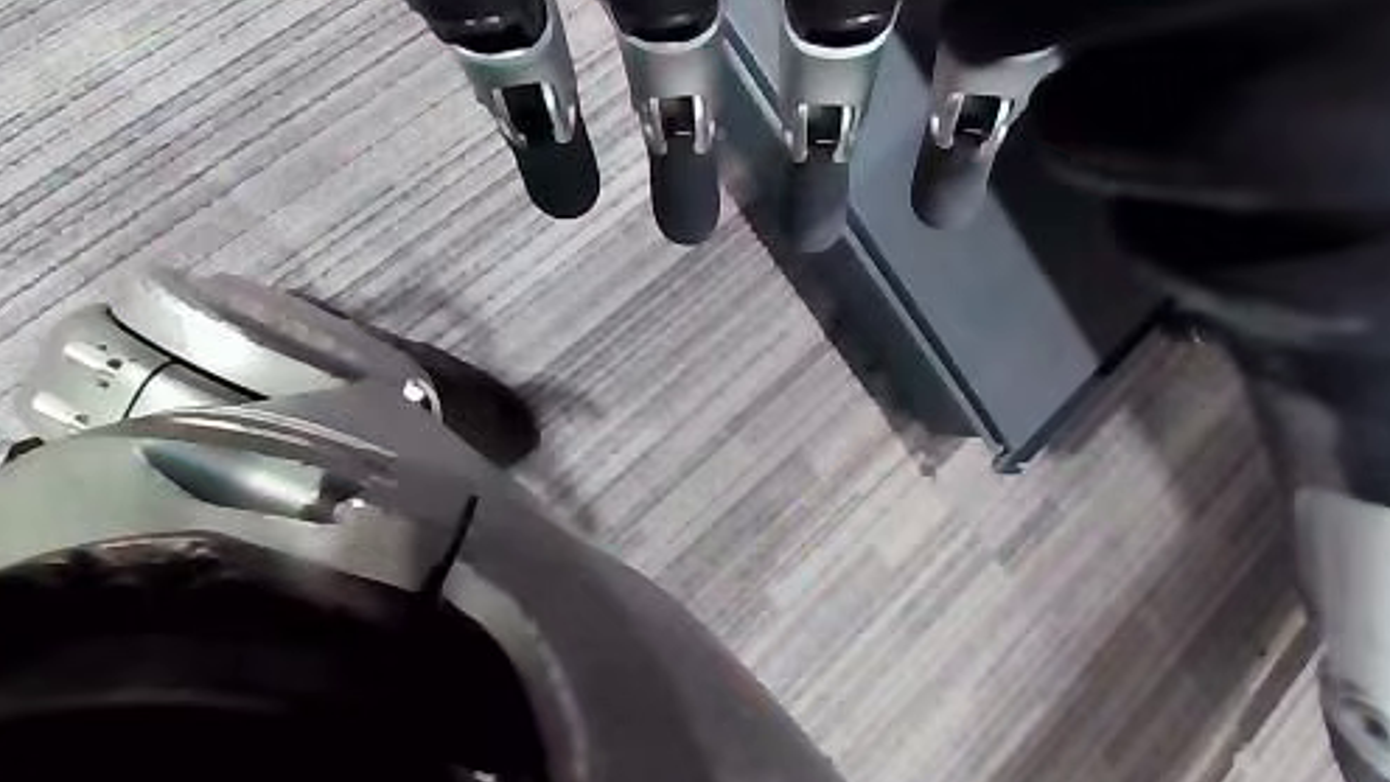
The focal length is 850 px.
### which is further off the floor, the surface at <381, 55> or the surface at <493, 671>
It's the surface at <493, 671>.

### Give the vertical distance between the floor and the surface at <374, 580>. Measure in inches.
Its height is 18.6 in.

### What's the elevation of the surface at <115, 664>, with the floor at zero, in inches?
Its height is 19.0 in.

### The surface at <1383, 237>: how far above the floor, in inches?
Its height is 22.3 in.

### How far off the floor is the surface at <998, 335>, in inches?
Its height is 5.3 in.

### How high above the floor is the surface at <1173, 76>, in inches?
It's 22.0 in up.

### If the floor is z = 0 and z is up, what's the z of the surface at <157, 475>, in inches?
It's 17.1 in up.

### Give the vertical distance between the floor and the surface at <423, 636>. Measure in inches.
Its height is 18.9 in.

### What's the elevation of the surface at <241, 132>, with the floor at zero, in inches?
It's 0.0 in up.

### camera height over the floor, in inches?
It's 23.9 in up.

